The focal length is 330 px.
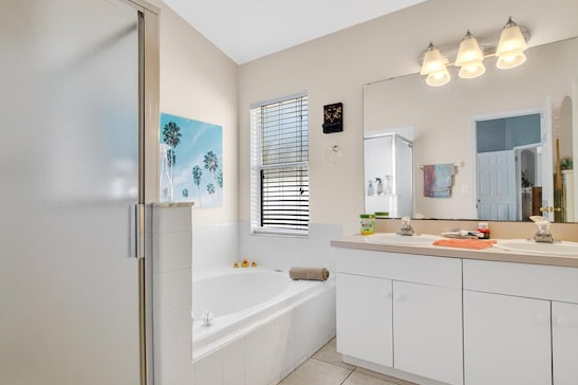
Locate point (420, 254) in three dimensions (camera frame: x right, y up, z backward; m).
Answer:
(0.73, -0.35, -1.82)

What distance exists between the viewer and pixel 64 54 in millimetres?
963

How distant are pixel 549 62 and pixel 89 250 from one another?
8.57 feet

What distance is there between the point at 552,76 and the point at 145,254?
8.06 ft

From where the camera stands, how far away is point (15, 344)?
83 cm

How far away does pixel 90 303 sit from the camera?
39.7 inches

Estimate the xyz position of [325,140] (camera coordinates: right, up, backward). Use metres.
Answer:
(0.33, 0.46, -2.94)

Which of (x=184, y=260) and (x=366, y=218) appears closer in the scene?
(x=184, y=260)

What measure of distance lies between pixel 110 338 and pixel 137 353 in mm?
152

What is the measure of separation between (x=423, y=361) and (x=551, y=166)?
138 cm

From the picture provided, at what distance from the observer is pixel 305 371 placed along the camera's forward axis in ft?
6.73

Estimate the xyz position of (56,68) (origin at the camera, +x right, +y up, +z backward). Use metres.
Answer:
(-0.67, 0.35, -0.94)

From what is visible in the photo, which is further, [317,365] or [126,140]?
[317,365]

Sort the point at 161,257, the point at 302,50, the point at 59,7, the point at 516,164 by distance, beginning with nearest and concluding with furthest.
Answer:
the point at 59,7 < the point at 161,257 < the point at 516,164 < the point at 302,50

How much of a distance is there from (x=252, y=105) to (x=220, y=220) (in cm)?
123

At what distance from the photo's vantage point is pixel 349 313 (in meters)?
2.06

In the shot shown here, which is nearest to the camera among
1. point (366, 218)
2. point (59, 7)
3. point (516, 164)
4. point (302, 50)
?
point (59, 7)

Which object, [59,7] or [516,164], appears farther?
[516,164]

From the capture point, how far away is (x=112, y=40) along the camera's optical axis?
3.63 feet

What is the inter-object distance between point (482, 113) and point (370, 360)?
1751 millimetres

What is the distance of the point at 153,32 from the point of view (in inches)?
49.4

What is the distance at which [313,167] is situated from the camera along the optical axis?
3007mm

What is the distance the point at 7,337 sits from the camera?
0.82 metres
